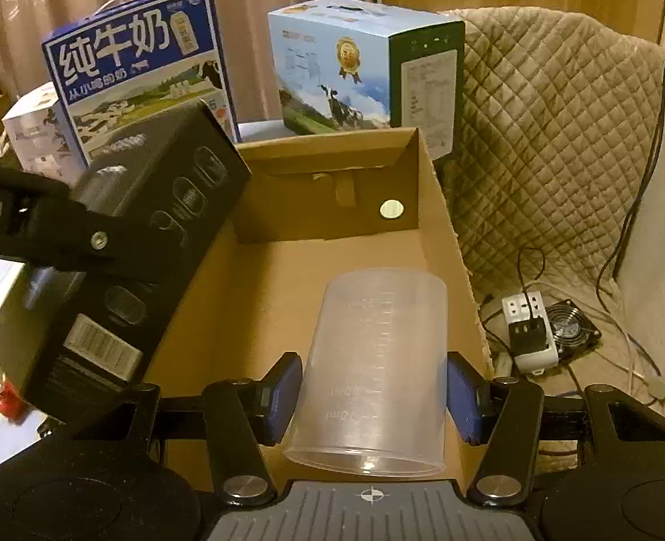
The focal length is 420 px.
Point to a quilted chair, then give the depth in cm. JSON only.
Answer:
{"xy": [545, 118], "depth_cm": 61.5}

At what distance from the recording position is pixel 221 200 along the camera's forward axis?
6.71 inches

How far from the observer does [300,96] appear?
2.018ft

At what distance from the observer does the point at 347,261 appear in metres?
0.467

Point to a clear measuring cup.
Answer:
[373,367]

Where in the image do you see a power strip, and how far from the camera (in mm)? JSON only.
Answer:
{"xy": [528, 332], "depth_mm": 694}

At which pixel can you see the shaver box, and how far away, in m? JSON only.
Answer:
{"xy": [170, 191], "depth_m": 0.151}

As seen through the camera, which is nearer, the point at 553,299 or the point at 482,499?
the point at 482,499

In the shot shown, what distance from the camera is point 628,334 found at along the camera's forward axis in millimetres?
703

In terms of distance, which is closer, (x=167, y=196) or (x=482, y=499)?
(x=482, y=499)

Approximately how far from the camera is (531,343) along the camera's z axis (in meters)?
0.681

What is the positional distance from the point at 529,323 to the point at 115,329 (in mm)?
710

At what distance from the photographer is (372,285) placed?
0.467 feet

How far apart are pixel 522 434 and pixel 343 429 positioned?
0.178ft

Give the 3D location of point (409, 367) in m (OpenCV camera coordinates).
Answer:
(0.022, 0.028, 0.122)

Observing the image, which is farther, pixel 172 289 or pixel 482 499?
pixel 172 289

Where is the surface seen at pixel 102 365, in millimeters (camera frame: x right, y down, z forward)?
(-78, 32, 129)

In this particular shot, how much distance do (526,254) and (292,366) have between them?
0.771m

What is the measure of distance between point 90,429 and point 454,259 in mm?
252

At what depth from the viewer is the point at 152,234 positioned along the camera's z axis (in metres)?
0.141

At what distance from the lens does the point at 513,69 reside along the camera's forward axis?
57.6cm
